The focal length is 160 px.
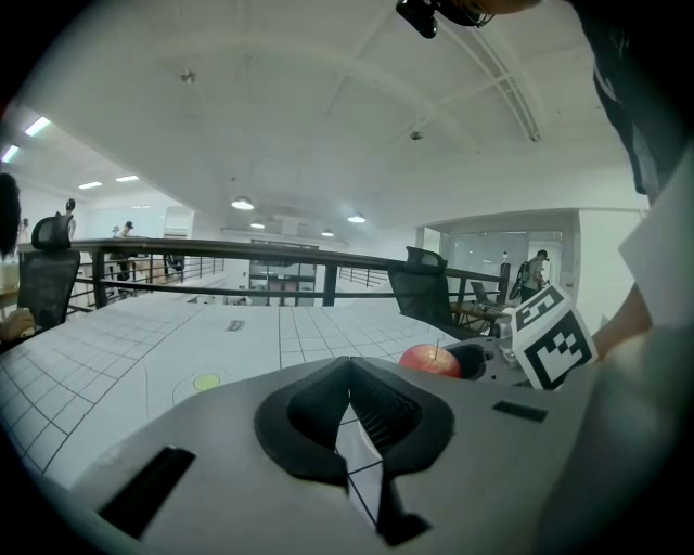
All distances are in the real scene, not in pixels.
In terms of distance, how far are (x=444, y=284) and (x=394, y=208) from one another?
4089 millimetres

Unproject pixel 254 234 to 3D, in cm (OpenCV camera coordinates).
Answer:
(-339.4, -149.6, 538.9)

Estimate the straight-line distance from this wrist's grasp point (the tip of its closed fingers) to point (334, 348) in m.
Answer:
0.31

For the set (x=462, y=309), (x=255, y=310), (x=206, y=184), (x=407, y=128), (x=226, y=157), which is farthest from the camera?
(x=206, y=184)

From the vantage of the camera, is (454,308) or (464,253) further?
(464,253)

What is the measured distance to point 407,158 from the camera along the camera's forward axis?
3069 mm

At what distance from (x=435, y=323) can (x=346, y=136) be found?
3.50 metres

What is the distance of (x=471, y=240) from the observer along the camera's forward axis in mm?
4099

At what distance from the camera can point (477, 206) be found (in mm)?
2646

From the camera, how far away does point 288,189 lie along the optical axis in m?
4.42

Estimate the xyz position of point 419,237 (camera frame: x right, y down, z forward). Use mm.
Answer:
(1954, -1038, 4212)

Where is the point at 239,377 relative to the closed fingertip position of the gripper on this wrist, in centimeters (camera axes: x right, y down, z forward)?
(-19.9, 12.6, 11.9)

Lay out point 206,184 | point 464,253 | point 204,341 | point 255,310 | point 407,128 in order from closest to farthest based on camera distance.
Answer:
point 204,341 < point 255,310 < point 407,128 < point 206,184 < point 464,253

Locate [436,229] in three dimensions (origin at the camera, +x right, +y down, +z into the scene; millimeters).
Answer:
(2587, -1359, 4340)

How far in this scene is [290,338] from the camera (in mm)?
406

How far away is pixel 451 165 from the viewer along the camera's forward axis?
2869mm

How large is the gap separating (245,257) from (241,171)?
4.31 m

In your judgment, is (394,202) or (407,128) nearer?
(407,128)

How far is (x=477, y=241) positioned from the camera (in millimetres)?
3924

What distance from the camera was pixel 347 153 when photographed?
3094mm

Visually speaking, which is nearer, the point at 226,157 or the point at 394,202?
the point at 226,157

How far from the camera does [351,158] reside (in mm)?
3252

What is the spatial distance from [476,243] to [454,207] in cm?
171.8

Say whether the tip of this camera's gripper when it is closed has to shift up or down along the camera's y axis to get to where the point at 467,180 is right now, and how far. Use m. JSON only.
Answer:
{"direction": "up", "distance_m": 2.046}

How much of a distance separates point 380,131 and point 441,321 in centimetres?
333.7

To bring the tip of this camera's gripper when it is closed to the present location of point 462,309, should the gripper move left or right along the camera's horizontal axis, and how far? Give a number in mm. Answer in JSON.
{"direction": "right", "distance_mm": 819}

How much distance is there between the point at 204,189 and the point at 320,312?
15.991 ft
